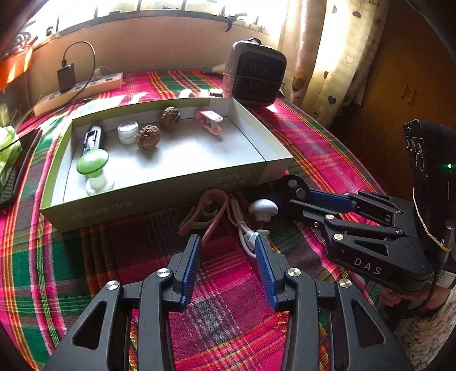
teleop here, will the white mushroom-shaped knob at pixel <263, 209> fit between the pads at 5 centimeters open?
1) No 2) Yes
2
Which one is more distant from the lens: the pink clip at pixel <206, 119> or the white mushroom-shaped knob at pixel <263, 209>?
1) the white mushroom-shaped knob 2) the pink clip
2
